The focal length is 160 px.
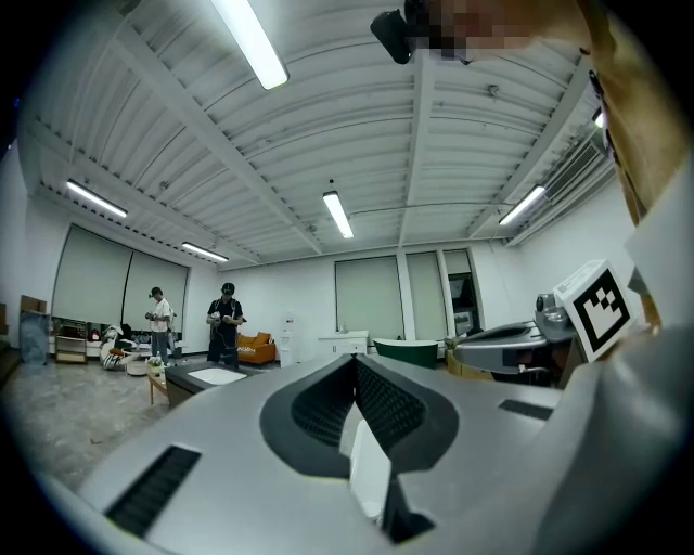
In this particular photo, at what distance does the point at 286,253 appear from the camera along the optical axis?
3.946 m

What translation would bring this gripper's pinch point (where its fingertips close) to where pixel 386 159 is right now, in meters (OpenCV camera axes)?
(0.428, -1.399, 1.537)

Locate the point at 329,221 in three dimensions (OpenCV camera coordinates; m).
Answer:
(-0.359, -0.965, 2.842)

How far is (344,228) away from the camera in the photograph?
8.176 feet

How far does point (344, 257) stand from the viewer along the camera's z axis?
390.8 cm

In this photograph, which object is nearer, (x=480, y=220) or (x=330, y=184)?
(x=330, y=184)

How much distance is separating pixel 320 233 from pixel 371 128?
2.195m

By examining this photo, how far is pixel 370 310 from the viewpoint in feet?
11.723

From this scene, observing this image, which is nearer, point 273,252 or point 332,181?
point 332,181

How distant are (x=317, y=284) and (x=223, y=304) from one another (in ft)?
7.163

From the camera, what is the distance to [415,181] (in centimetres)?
179.6

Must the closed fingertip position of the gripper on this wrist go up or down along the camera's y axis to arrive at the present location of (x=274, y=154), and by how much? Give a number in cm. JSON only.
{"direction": "up", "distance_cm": 135.8}

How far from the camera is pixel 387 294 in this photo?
3590 mm

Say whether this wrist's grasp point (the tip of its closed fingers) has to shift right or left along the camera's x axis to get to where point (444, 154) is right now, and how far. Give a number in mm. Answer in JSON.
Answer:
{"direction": "right", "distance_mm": 1126}

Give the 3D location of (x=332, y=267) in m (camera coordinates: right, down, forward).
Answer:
(-0.403, -0.194, 3.907)

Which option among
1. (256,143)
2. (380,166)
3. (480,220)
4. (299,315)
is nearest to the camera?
(256,143)

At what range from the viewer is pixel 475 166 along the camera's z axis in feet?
5.294

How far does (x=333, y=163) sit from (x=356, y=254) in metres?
2.390

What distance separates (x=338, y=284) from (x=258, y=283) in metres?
2.220

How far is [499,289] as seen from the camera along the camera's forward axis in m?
2.963

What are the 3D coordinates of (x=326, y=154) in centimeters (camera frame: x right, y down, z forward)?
(-24.1, -132.0, 153.7)

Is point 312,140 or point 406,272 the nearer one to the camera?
point 312,140

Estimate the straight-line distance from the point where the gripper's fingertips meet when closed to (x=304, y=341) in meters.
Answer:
3.883

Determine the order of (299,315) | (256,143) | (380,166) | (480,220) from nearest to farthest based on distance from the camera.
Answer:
(256,143) < (380,166) < (480,220) < (299,315)

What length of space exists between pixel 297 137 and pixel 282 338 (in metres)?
3.557

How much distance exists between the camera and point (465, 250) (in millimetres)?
3484

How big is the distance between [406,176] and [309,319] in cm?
336.6
